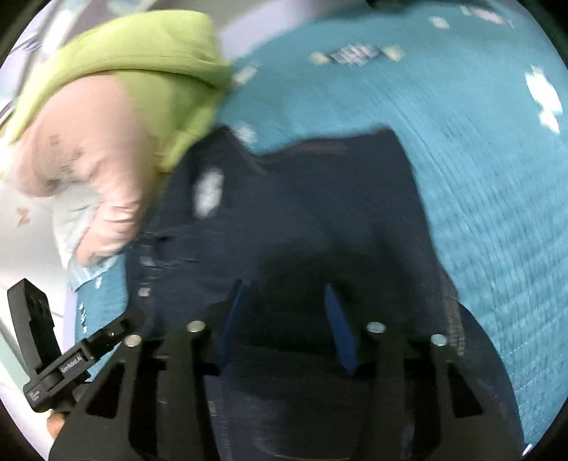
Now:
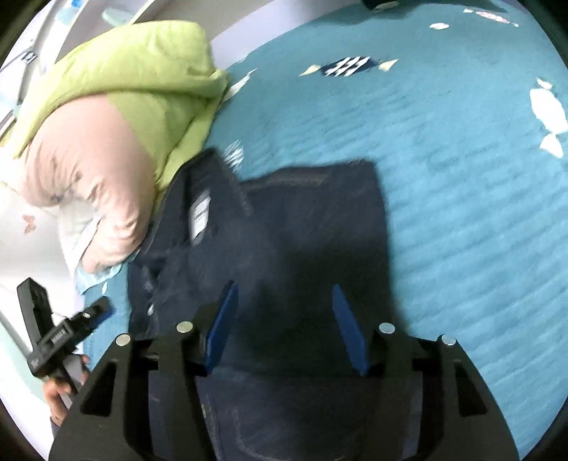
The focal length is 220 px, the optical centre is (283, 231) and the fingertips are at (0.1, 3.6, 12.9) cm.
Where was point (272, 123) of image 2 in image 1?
[283, 104]
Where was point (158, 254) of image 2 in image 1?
[163, 232]
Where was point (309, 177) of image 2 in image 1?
[329, 145]
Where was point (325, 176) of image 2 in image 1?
[346, 144]
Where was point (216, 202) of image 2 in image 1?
[229, 178]
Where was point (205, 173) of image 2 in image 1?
[215, 151]
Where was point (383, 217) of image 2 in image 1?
[411, 180]
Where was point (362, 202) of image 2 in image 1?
[388, 166]
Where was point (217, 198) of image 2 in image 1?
[231, 174]
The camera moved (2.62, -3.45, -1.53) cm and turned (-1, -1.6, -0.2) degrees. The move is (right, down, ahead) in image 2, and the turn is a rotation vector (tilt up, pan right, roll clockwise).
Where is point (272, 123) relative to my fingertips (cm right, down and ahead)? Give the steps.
Same point in image 1: (283, 104)
Lens distortion: too large to triangulate
Depth by eye ≈ 30.6 cm
Right of the camera ≈ -1.8 cm
Down from the camera ≈ -16.4 cm
From the fingertips = (right, down, depth) - fingertips = (-1.8, -16.4, 30.6) - (0.1, 3.6, 12.9) = (-1.9, -20.0, 17.7) cm
Between the fingers? no
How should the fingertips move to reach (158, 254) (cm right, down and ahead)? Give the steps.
Same point in image 1: (163, 232)
Lens distortion: too large to triangulate
Depth by eye ≈ 27.2 cm
Right of the camera ≈ -17.7 cm
Down from the camera ≈ 3.2 cm
From the fingertips = (right, down, depth) - fingertips = (-17.7, 3.2, 27.2) - (0.1, 3.6, 12.9) = (-17.8, -0.4, 14.3) cm
Between the fingers? no
